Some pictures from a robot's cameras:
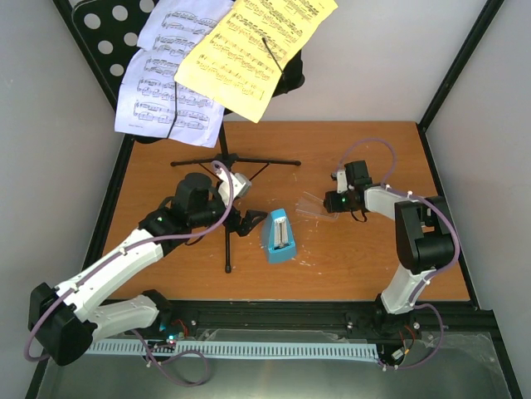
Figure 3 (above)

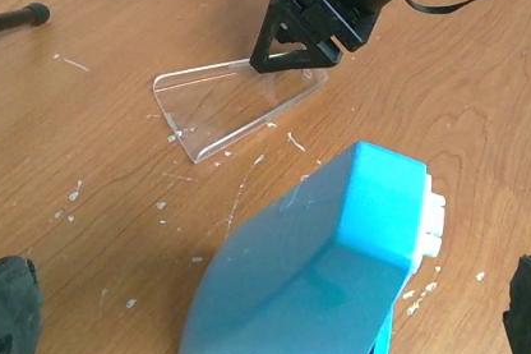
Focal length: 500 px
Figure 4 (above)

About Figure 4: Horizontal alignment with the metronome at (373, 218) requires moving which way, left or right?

right

